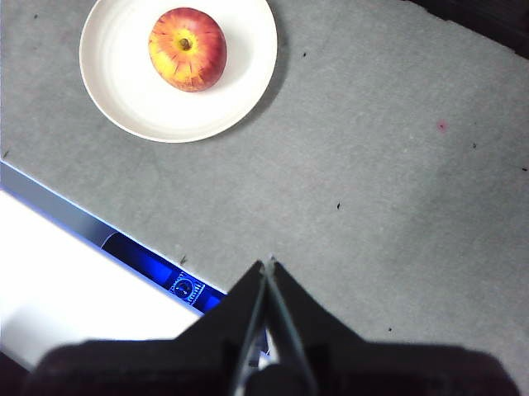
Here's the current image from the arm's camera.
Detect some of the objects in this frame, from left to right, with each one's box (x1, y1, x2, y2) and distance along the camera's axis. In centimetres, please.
1. white plate: [79, 0, 277, 142], 39.3 cm
2. red yellow apple: [149, 7, 226, 92], 33.8 cm

